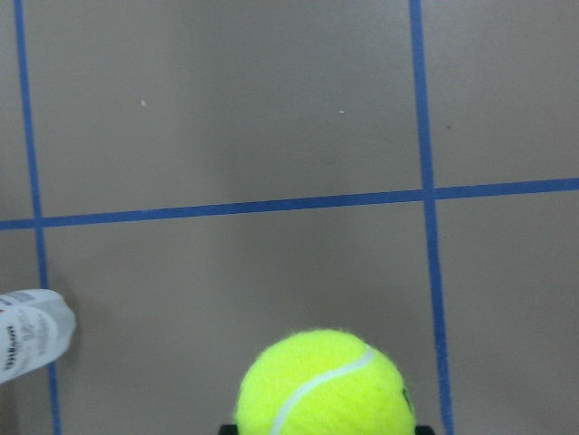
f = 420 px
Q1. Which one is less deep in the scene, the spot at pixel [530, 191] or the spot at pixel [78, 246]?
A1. spot at pixel [530, 191]

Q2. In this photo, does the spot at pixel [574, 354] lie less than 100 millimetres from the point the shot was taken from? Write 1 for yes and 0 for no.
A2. 0

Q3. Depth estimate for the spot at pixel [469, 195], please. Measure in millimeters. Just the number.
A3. 361

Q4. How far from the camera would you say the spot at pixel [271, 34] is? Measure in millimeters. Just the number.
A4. 388

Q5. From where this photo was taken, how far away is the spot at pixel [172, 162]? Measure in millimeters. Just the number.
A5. 410

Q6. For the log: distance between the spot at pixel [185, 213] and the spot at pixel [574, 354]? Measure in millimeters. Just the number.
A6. 366

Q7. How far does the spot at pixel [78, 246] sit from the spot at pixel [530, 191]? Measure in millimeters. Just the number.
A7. 433

